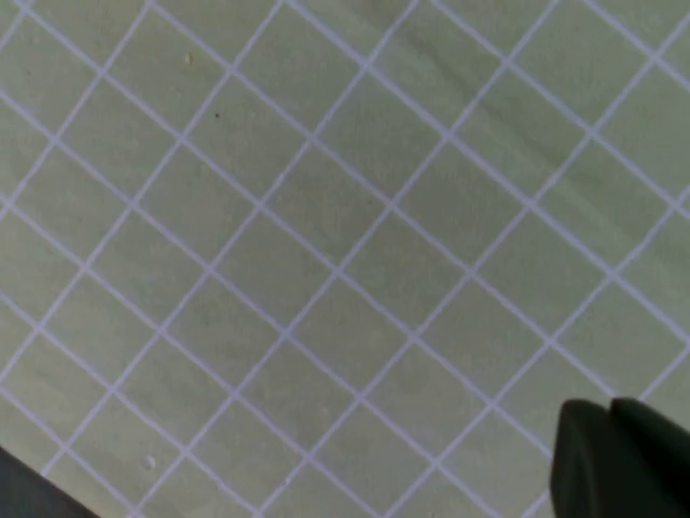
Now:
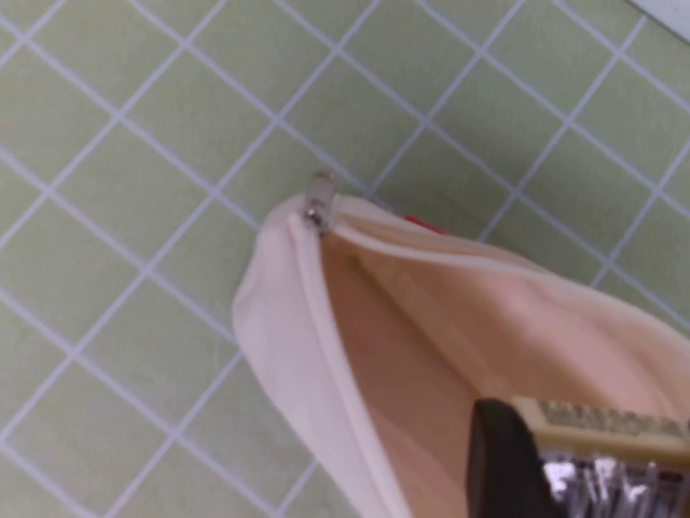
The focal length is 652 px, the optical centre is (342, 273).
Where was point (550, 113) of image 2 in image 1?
out of view
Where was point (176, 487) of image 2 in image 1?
out of view
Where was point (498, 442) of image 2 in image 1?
on the gripper
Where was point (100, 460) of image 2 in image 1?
out of view
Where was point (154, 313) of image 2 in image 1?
out of view
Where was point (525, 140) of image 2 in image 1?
out of view
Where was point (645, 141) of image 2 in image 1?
out of view
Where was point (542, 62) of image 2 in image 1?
out of view
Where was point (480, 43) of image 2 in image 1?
out of view
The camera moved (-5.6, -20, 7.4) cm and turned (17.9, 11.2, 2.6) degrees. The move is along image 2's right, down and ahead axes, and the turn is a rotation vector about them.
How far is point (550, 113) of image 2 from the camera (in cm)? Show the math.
Same point in image 1: out of view, so can't triangulate
Depth by eye ≈ 29.8 cm
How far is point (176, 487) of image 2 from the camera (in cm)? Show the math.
Same point in image 1: out of view, so can't triangulate
Depth by eye ≈ 25.3 cm
